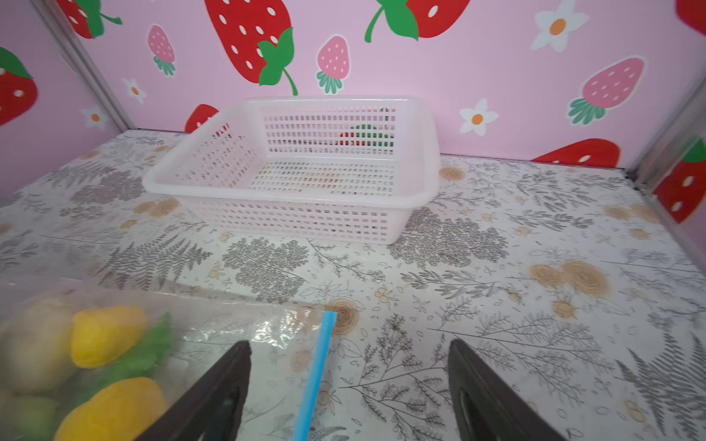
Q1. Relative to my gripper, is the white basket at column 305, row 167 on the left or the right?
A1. left

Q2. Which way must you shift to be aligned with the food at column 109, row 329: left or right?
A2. left

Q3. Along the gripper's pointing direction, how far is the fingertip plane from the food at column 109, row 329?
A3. 9.8cm

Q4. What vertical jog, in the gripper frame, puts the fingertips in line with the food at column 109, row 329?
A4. down 10.2cm

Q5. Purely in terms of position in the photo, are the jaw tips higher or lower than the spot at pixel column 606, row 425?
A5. higher

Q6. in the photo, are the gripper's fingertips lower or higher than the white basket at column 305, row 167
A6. lower

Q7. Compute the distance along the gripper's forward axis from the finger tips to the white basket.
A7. 40.7cm

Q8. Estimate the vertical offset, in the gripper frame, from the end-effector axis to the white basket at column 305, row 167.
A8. down 5.3cm

